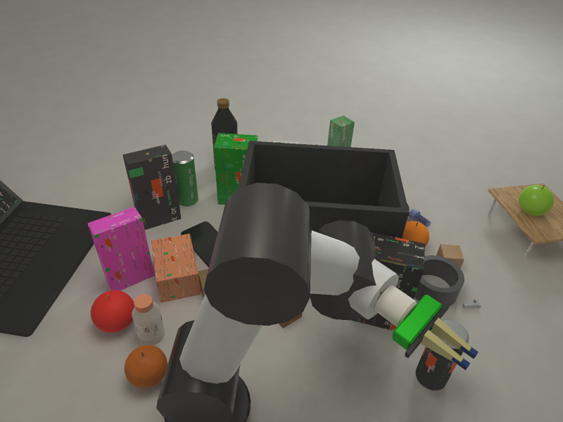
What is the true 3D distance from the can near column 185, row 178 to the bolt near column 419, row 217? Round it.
0.56 m
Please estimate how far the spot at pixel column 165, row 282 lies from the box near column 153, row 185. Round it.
0.24 m
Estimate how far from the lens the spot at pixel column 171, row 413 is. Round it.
0.60 m
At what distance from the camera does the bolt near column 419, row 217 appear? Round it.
1.08 m
